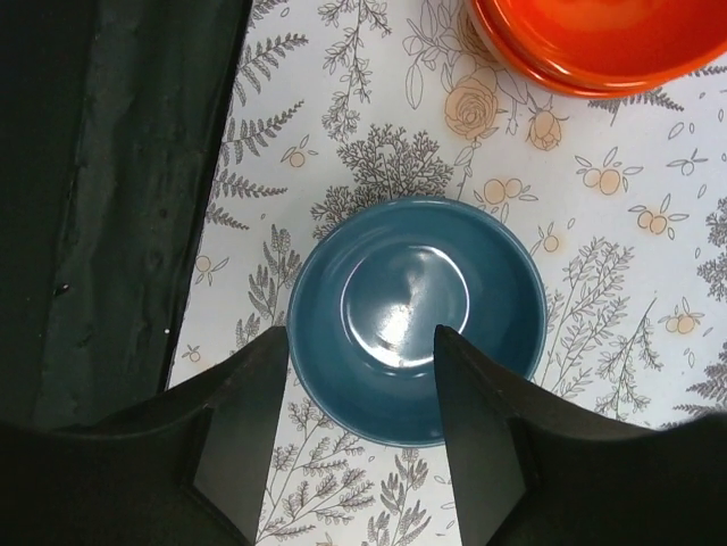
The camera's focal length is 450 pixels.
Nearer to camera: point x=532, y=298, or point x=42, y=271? point x=532, y=298
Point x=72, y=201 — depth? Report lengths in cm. 22.5 cm
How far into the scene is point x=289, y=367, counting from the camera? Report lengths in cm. 24.7 cm
